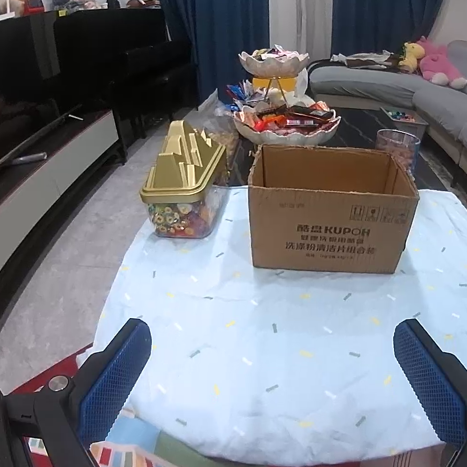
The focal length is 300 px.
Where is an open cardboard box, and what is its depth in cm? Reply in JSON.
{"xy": [331, 218], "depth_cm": 39.4}
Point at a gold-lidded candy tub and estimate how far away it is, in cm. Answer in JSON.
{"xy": [182, 189], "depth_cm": 47.4}
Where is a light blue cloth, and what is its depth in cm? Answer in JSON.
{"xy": [300, 343], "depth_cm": 37.2}
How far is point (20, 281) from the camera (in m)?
0.951
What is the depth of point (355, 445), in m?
0.260
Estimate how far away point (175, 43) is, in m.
2.011
